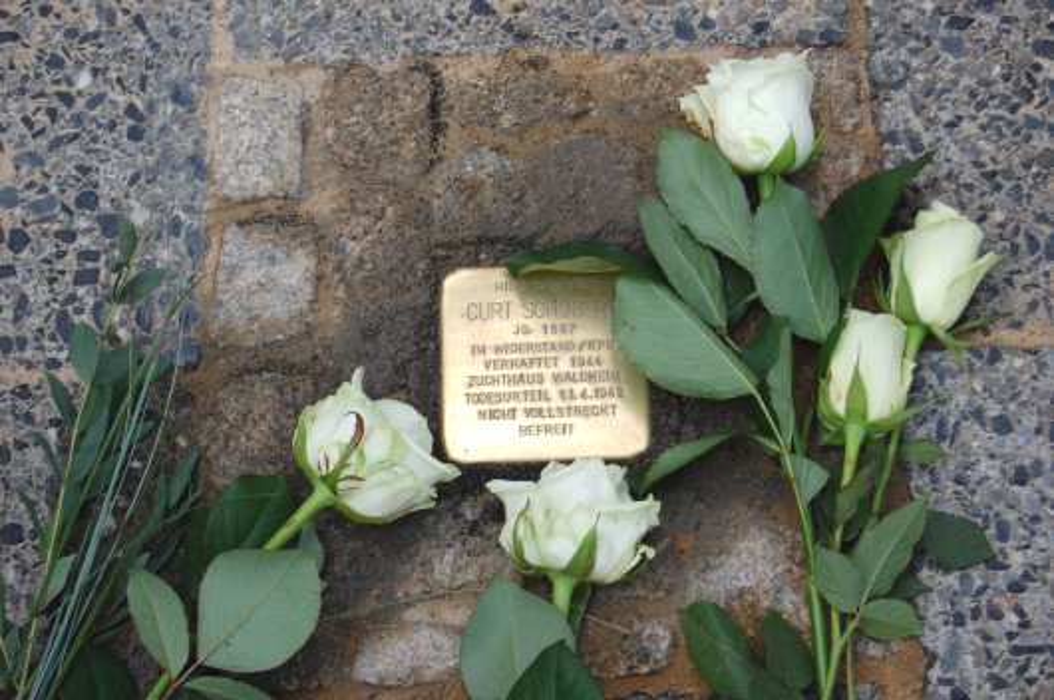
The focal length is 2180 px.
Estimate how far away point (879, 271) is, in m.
1.047
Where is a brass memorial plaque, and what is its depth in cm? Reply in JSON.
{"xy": [537, 370], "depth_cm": 104.7}
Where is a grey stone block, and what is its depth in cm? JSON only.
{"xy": [259, 138], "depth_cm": 108.7}
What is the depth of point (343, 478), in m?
0.978
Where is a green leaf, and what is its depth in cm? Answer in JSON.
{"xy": [794, 263], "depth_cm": 100.6}
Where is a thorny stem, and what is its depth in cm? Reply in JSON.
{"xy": [806, 549], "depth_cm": 99.3}
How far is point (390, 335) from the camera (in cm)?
105.7
